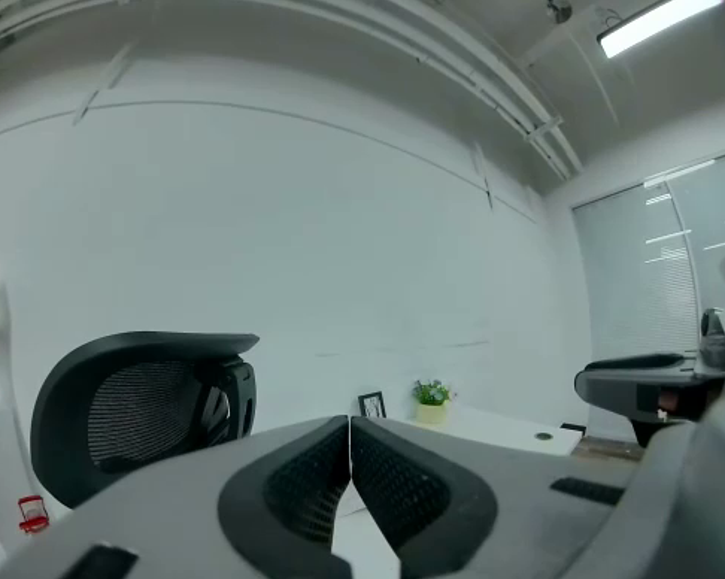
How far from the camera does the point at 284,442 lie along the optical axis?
0.08m

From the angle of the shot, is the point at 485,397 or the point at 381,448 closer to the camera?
the point at 381,448

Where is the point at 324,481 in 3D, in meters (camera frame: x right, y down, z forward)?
(-0.016, 0.084, 0.078)

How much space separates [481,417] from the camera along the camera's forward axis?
85.4 centimetres

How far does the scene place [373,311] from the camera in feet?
3.04

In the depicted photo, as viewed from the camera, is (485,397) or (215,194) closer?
(215,194)

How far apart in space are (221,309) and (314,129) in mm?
945

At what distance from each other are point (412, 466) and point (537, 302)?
86.69 inches

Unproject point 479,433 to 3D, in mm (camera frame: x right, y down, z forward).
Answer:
(451, 535, 706)

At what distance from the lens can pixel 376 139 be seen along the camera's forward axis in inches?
45.50

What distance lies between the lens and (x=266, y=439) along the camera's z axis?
0.08m

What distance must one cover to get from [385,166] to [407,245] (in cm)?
45.7

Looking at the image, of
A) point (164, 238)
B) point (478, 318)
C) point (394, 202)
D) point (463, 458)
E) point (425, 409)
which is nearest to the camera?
point (463, 458)

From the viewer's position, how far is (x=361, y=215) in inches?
39.18

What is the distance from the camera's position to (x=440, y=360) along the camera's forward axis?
104.5 cm

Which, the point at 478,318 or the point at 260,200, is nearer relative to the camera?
the point at 260,200

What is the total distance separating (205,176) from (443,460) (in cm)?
103.4

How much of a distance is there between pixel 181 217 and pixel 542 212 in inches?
126.12

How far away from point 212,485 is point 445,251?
1.29m

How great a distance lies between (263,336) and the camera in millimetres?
713

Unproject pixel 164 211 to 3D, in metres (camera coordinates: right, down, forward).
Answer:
(-0.701, -0.297, 0.628)

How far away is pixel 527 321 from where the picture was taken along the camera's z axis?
60.33 inches

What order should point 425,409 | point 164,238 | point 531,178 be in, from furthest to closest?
point 531,178 → point 425,409 → point 164,238
